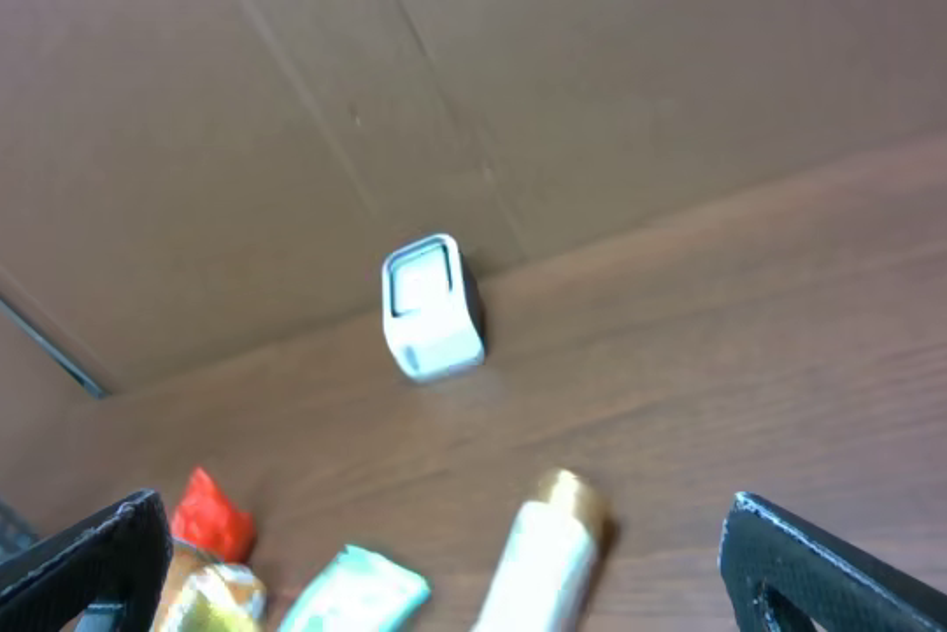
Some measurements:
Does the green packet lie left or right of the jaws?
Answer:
Left
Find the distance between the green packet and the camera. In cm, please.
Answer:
Around 38.4 cm
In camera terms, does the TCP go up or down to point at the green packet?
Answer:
Down
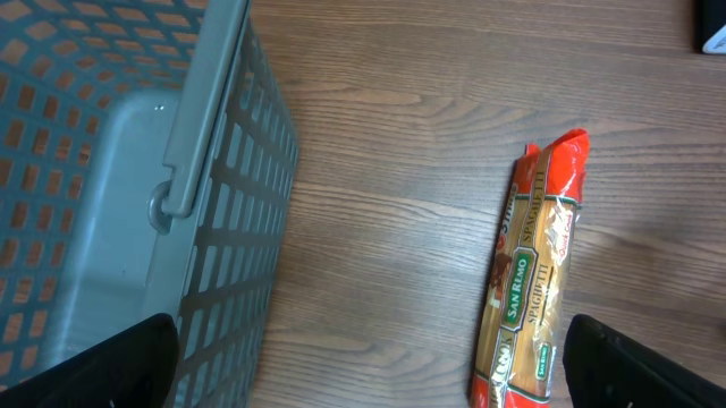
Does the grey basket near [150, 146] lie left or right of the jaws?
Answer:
Left
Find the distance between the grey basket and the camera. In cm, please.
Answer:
Around 44.3 cm
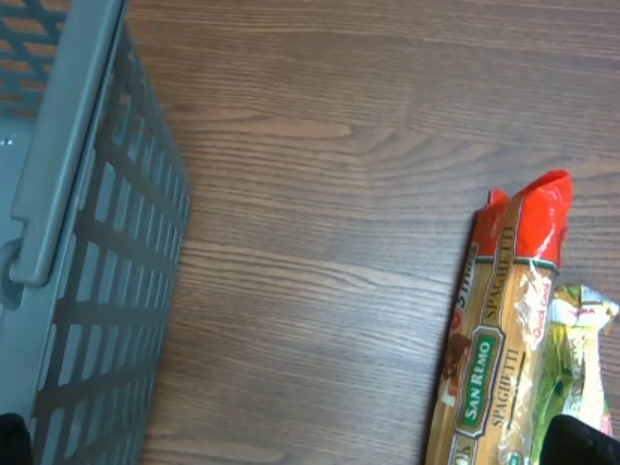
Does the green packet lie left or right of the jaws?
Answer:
Right
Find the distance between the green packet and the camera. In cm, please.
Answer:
Around 34.5 cm
